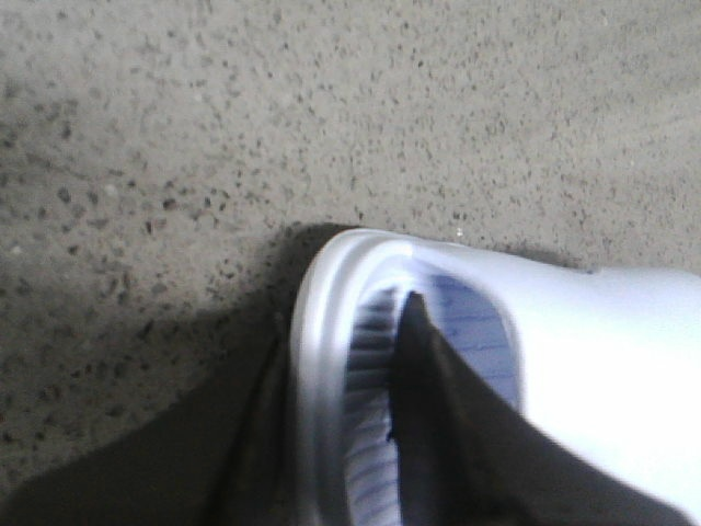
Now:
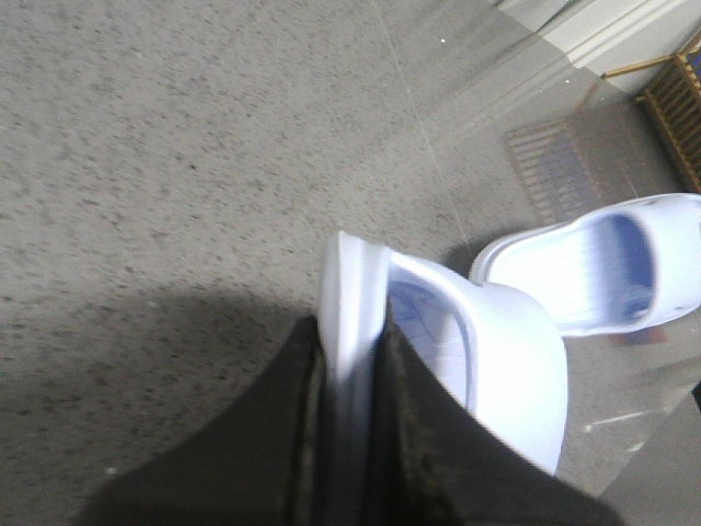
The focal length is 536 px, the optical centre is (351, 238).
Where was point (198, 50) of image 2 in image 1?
[647, 21]
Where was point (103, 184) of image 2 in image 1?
[577, 175]
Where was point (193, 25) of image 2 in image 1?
out of view
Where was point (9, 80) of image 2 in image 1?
[525, 42]
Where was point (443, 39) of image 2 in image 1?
out of view
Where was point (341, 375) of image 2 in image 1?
moved
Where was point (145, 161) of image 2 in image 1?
[604, 152]
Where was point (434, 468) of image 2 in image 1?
on the gripper
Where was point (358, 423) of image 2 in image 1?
moved
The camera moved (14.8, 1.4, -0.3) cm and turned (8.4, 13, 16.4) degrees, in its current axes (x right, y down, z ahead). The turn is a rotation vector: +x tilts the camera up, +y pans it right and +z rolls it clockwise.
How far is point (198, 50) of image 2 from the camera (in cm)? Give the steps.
Match in image 1: (647, 21)
Lens distortion: small
Without the rotation = (647, 21) rotated by (-8.4, -13, -16.4) degrees = (443, 72)
Shift in x = 443 - 198 = 245 px
Pixels from centre = 443 - 351 = 92 px
Depth = (focal length * move right - pixels from centre * move ahead) / shift = (536 * 14.8 - 92 * (-0.3)) / 245 = (7932.8 - (-27.6)) / 245 = 7960.4 / 245 = 32.5 cm
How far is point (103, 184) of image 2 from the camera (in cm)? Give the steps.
Match in image 1: (577, 175)
Lens distortion: small
Without the rotation = (577, 175) rotated by (-8.4, -13, -16.4) degrees = (430, 215)
Shift in x = 430 - 103 = 327 px
Pixels from centre = 430 - 351 = 79 px
Depth = (focal length * move right - pixels from centre * move ahead) / shift = (536 * 14.8 - 79 * (-0.3)) / 327 = (7932.8 - (-23.7)) / 327 = 7956.5 / 327 = 24.3 cm
